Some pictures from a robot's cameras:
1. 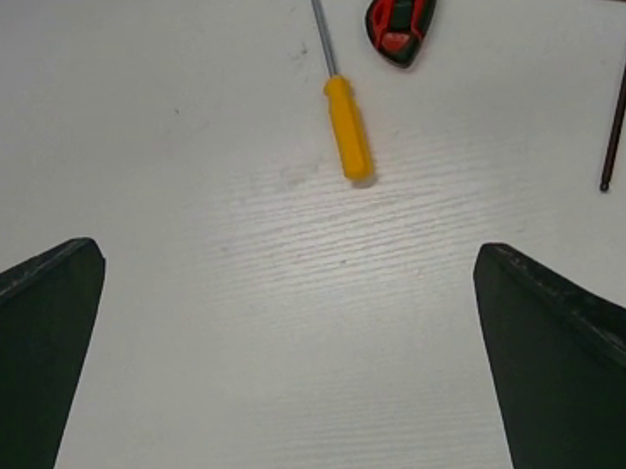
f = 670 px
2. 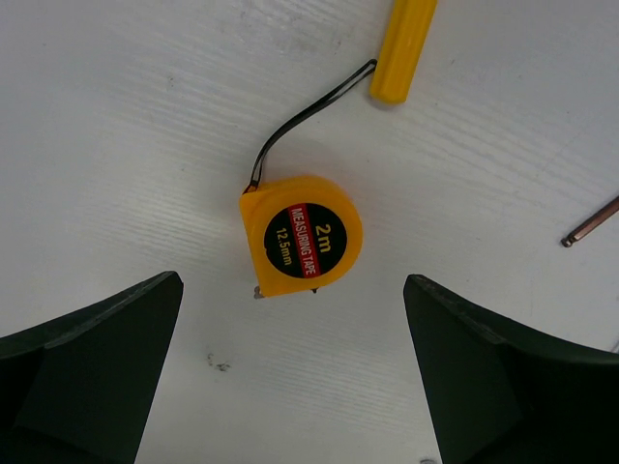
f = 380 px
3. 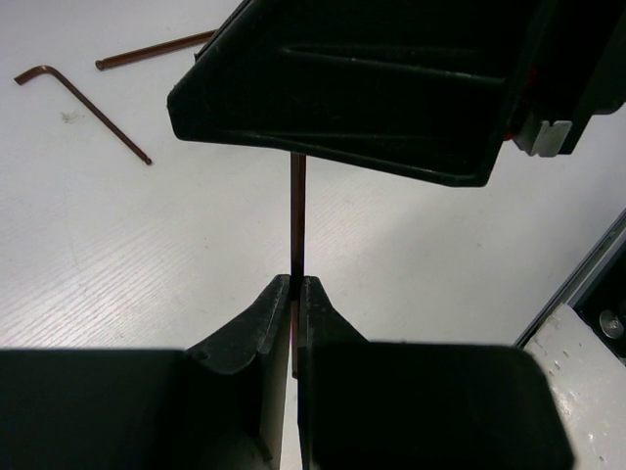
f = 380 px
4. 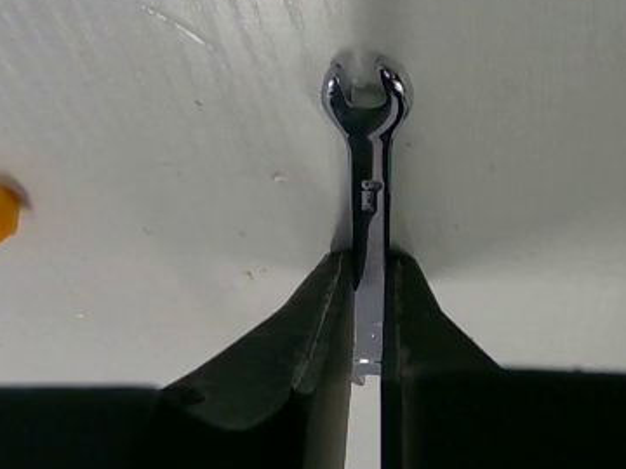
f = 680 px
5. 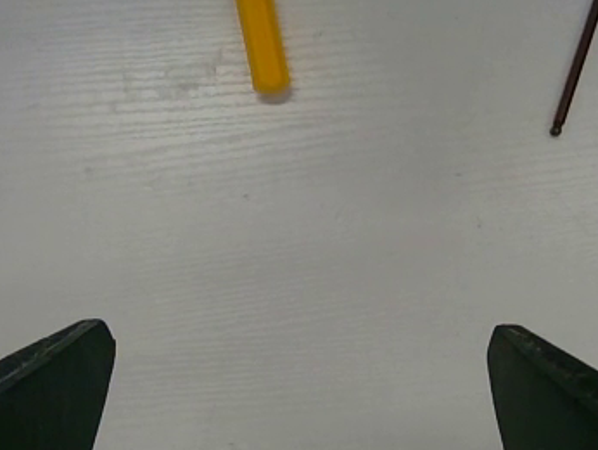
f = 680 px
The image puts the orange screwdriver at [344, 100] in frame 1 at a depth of 408 mm.
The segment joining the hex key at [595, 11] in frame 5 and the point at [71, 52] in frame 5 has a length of 252 mm.
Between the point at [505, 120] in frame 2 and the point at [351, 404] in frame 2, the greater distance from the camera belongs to the point at [351, 404] in frame 2.
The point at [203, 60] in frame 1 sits 456 mm from the camera.
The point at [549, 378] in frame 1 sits 108 mm from the camera.
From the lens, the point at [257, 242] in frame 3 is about 354 mm away.
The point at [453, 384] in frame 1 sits 366 mm from the camera.
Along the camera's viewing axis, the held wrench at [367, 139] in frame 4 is 115 mm out.
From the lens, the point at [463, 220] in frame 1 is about 385 mm away.
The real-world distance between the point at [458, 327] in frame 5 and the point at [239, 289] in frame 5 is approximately 106 mm.
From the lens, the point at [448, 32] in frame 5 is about 327 mm away.
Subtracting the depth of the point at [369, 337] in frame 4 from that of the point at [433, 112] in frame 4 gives -56 mm.
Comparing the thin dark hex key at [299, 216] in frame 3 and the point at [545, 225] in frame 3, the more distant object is the point at [545, 225] in frame 3.
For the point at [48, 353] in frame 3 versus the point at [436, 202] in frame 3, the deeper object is the point at [436, 202] in frame 3.
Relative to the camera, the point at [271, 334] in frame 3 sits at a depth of 96 mm.
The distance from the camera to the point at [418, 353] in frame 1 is 375 mm.
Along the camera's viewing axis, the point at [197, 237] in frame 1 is 426 mm out.
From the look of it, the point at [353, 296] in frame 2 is 219 mm from the camera.
